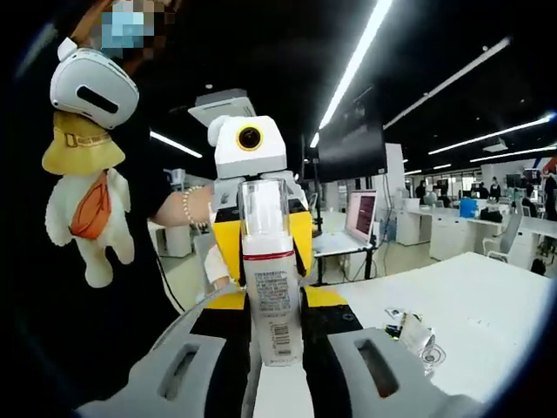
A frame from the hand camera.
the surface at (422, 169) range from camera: 4.26 m
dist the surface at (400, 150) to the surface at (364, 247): 4.68 m
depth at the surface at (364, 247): 0.71 m
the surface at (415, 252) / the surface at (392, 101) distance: 2.76 m
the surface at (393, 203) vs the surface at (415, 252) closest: The surface at (415, 252)
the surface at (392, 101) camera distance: 2.40 m
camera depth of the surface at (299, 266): 0.11 m
